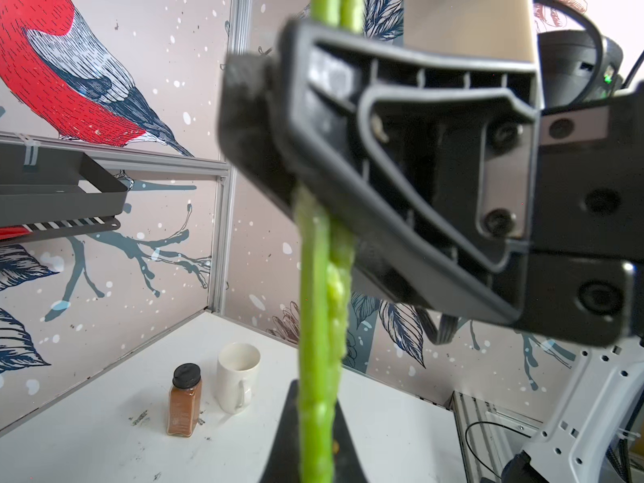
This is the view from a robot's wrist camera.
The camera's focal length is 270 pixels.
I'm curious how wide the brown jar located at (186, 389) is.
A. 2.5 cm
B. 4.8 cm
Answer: B.
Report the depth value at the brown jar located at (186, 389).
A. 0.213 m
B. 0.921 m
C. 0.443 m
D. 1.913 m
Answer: C.
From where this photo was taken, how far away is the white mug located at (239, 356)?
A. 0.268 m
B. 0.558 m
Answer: B.
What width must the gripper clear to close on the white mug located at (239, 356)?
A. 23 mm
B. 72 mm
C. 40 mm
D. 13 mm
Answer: B.
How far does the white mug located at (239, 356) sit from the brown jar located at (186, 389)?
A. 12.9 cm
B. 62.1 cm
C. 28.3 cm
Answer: A.
